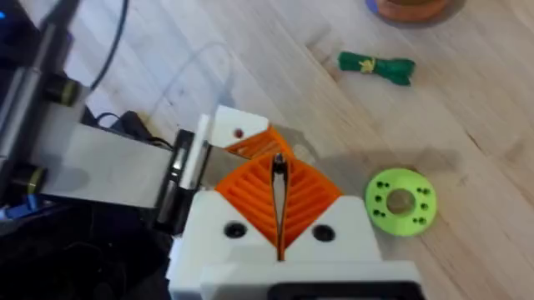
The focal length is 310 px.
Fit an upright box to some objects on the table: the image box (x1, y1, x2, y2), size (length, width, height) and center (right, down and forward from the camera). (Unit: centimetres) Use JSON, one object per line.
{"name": "green twine bundle", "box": [338, 52, 416, 86], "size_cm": [9.8, 3.2, 2.6], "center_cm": [14.8, -11.2, 41.7]}
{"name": "lime green plastic disc", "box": [365, 168, 437, 237], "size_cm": [8.8, 8.6, 1.9], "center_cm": [18.0, 7.0, 41.5]}

